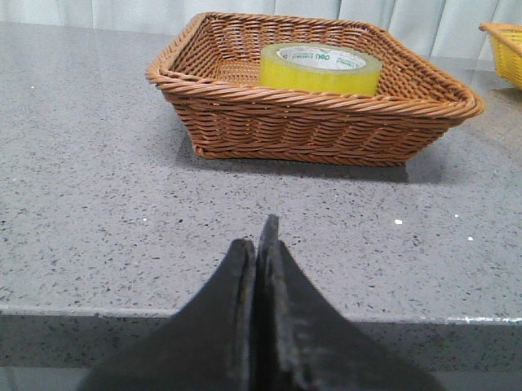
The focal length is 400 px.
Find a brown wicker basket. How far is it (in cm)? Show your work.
Position in the image: (310, 122)
Edges: (150, 82), (480, 97)
Span in pixels = sqrt((480 - 150)^2 + (97 - 82)^2) = 330 px
Physical span ≈ 23.1 cm
Depth = focal length * physical span / span in pixels = 400 * 23.1 / 330 = 28.0 cm
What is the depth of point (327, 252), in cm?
22.6
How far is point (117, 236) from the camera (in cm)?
22.4
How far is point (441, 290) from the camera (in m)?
0.21
